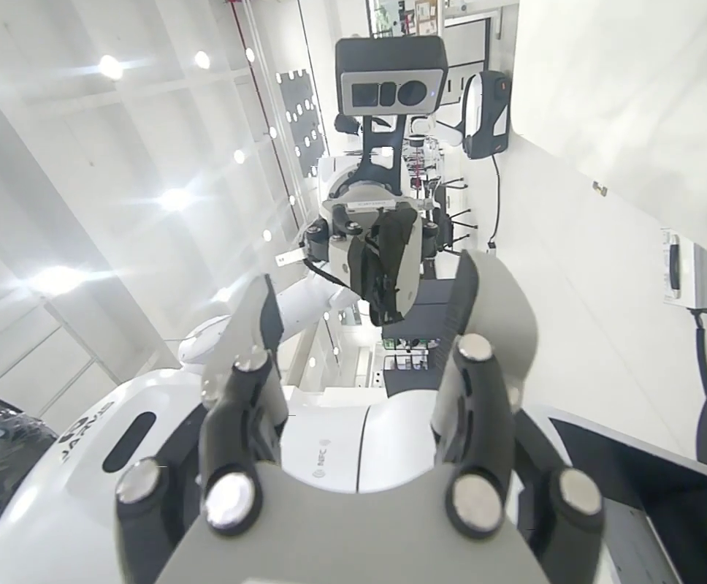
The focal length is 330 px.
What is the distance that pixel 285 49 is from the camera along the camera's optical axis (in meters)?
6.27

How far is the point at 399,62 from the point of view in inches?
7.19

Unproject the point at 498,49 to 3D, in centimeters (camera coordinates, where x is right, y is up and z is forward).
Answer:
(132.6, 222.6, 280.1)

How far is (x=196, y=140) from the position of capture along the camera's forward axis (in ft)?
16.64

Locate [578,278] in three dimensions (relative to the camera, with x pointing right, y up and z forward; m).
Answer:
(1.245, 0.081, 1.776)

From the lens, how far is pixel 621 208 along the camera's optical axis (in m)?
1.35

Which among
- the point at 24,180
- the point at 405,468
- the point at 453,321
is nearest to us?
the point at 453,321

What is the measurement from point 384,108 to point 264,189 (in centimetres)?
686.0

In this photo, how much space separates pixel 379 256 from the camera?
17.2 centimetres

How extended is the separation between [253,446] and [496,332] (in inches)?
2.61

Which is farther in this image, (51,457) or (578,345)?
(578,345)

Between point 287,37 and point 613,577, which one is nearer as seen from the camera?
point 613,577

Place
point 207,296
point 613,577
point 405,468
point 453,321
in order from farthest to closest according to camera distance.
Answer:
point 207,296
point 613,577
point 405,468
point 453,321

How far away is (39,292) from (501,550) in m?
4.74

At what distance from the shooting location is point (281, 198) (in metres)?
7.11

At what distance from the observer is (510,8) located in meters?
2.39

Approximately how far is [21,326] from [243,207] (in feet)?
11.62

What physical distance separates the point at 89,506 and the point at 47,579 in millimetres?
52

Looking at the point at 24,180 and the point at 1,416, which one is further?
the point at 24,180

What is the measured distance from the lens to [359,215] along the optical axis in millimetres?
216

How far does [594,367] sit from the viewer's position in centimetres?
168.1

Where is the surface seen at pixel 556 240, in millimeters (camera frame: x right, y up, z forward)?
(1284, 332, 2015)

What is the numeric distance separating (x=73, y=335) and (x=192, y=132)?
329.9cm
